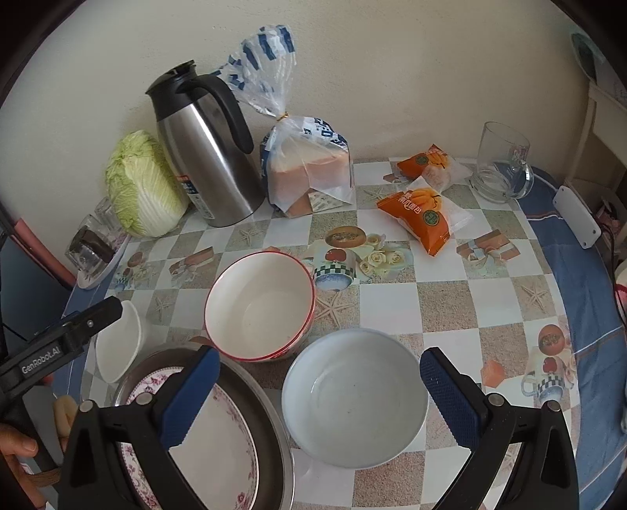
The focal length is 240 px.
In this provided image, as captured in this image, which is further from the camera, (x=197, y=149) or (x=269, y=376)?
(x=197, y=149)

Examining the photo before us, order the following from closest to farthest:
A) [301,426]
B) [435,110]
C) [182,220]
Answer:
[301,426], [435,110], [182,220]

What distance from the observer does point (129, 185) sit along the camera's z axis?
11.12 inches

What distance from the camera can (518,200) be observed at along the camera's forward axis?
29.6 centimetres

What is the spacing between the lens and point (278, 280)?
27.6 cm

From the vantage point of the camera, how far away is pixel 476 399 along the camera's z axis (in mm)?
63

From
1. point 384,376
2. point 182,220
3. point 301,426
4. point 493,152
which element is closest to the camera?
point 301,426

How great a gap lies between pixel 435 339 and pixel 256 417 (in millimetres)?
190

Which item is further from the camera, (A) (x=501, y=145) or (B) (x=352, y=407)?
(A) (x=501, y=145)

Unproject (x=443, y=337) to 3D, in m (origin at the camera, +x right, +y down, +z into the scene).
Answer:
(0.132, 0.064, 0.224)

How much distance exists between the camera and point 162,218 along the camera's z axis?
365 mm

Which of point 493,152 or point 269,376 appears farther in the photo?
point 493,152

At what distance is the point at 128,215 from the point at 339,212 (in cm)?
37.7

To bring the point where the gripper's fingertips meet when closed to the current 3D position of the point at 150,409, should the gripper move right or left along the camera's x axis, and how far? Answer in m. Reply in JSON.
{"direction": "left", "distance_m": 0.058}

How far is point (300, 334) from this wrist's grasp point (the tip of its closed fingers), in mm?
69

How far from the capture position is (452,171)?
0.313 m

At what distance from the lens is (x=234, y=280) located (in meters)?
0.254

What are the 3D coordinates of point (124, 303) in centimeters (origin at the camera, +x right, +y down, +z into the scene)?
(-27.5, 3.7, 26.0)

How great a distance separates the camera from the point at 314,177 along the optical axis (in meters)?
0.285

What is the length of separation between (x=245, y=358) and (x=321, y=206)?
24.0 cm

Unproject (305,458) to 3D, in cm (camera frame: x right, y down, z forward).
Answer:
(-1.3, 17.8, 18.6)

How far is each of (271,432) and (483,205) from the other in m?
0.408

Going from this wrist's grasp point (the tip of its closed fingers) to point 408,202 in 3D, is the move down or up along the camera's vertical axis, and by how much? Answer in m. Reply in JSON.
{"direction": "up", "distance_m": 0.130}

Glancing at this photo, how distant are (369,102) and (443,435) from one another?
472mm

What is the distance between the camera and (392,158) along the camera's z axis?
0.394 m

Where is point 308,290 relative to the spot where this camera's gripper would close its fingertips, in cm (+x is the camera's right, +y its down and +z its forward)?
(-0.9, -2.4, 8.8)

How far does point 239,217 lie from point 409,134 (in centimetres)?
34.0
